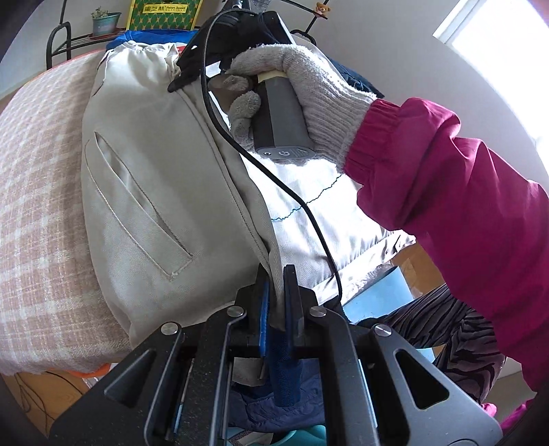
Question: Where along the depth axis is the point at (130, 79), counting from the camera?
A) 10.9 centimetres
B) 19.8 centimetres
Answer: B)

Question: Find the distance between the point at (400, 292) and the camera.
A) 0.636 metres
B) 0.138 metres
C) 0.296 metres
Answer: A)

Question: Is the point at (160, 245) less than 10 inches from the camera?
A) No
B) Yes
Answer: B)

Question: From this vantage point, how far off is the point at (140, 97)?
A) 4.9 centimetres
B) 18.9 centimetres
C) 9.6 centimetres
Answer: B)

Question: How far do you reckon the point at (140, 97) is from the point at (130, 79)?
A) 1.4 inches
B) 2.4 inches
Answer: B)

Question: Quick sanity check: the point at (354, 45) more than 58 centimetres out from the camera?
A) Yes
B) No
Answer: A)

